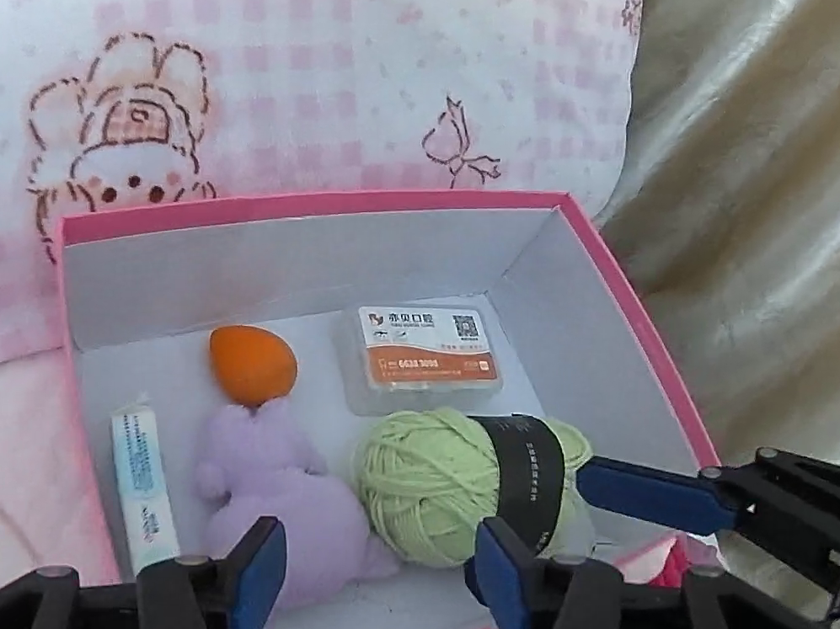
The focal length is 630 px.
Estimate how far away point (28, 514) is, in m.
0.264
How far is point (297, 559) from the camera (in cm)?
26.9
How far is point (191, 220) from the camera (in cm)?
25.8
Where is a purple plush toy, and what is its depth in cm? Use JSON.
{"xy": [259, 463], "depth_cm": 28.7}
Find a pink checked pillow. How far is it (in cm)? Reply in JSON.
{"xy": [24, 45], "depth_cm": 22.3}
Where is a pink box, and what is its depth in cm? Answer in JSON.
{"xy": [581, 357], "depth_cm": 36.5}
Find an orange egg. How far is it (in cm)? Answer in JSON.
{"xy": [254, 365], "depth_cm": 31.0}
